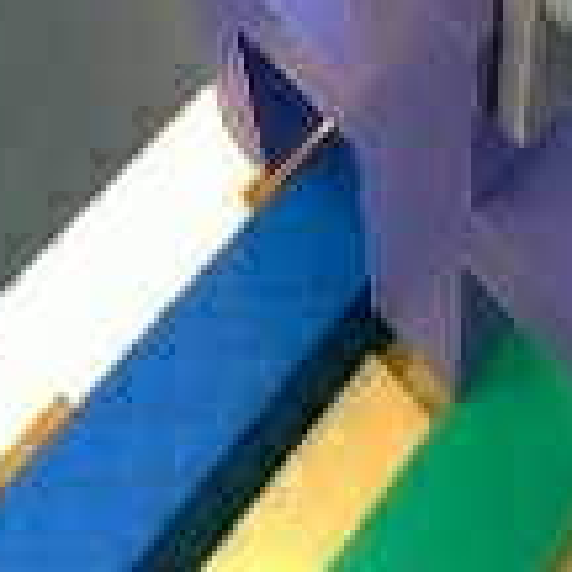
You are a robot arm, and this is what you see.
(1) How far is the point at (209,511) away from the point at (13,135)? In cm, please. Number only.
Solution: 20.3
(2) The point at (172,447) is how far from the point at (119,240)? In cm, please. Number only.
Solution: 7.7
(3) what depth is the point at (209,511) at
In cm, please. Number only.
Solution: 22.5
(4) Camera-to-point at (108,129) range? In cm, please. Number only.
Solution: 36.8
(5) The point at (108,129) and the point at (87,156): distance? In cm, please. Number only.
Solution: 1.2
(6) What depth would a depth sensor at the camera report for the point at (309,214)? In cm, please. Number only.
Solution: 23.6
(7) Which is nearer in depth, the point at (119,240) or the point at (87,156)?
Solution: point at (119,240)
